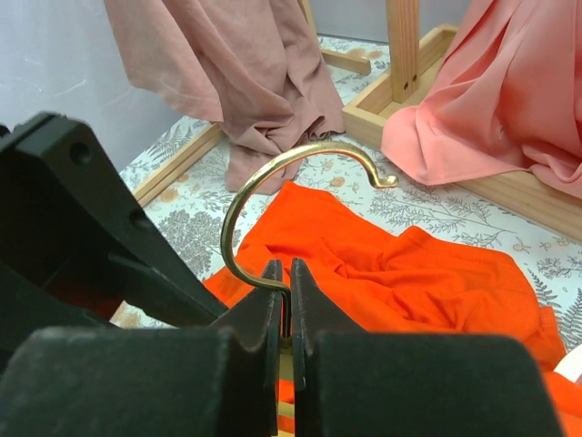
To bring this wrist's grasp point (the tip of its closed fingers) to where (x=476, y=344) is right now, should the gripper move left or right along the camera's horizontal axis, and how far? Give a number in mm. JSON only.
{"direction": "right", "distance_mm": 19}

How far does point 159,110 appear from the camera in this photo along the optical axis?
2.456 feet

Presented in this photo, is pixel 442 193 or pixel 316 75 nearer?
pixel 442 193

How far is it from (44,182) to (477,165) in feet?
1.298

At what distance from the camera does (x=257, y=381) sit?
0.161ft

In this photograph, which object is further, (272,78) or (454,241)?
(272,78)

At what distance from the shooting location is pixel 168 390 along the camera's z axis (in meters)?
0.031

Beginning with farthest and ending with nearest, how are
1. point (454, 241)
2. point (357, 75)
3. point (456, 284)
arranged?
point (357, 75), point (454, 241), point (456, 284)

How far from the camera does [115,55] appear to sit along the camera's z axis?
2.126 feet

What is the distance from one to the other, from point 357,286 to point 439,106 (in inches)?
9.44

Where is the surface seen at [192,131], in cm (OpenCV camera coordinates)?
(-19.2, -17.7, 69.3)

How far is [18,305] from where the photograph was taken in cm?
10.6

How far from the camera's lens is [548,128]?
334 mm

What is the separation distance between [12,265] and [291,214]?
38.5cm

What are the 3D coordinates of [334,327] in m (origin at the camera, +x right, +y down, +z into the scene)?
(0.010, 0.023, 0.079)

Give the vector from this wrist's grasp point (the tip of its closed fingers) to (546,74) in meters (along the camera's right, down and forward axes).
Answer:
(0.206, -0.138, 0.134)

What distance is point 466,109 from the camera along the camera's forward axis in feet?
1.245

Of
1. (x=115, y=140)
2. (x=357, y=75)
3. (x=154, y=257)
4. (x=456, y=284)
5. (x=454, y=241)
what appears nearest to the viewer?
(x=154, y=257)

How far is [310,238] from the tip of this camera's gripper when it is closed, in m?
0.296

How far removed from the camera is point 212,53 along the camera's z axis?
1.441ft

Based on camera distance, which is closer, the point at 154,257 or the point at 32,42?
the point at 154,257

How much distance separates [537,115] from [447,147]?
0.093 m

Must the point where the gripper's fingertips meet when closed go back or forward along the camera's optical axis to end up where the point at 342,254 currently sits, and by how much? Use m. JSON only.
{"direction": "forward", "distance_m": 0.269}

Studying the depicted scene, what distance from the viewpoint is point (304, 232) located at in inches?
18.17

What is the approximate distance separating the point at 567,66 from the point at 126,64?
43.2cm

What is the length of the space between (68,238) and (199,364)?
0.418 ft

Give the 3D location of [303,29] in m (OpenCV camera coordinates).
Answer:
(0.022, -0.348, 0.640)
